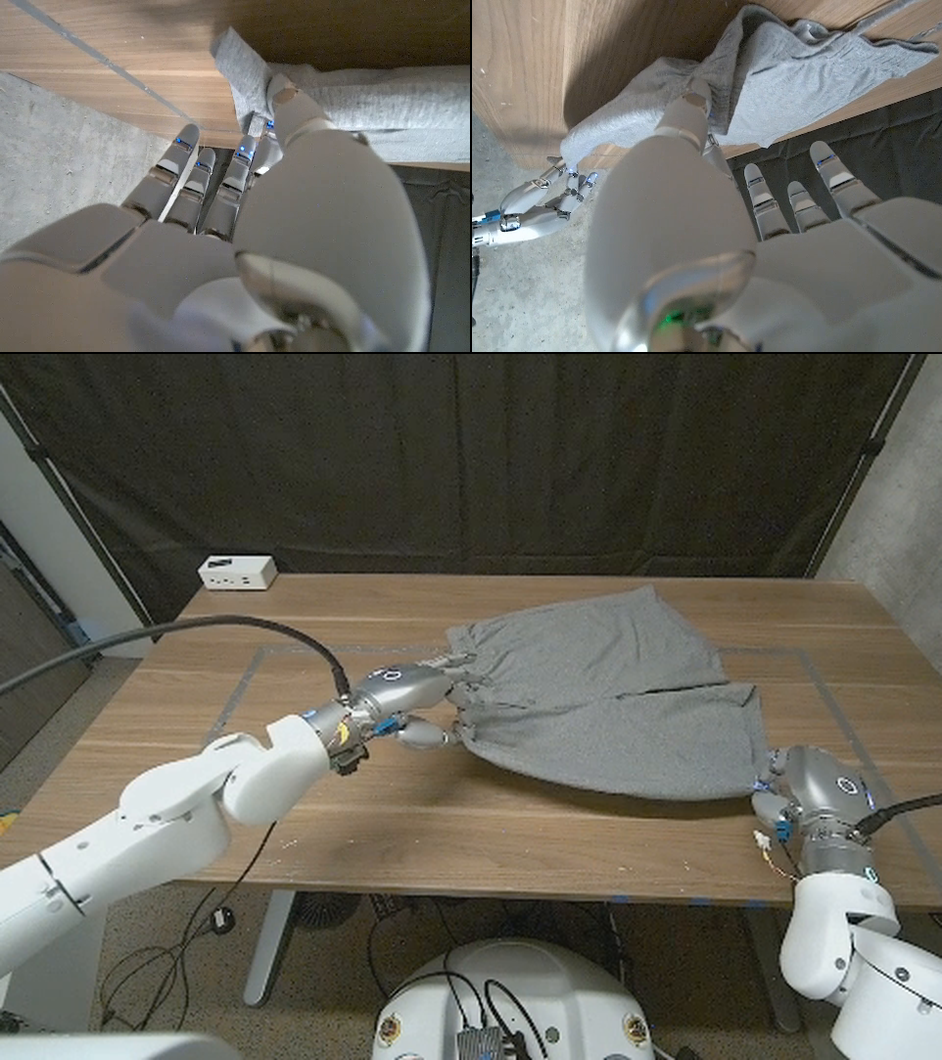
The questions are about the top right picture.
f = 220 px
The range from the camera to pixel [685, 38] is 233 mm.
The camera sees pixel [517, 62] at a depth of 249 mm.
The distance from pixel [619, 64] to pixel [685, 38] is 85 mm.
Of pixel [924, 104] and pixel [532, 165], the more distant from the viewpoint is pixel [532, 165].
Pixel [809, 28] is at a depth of 227 mm.
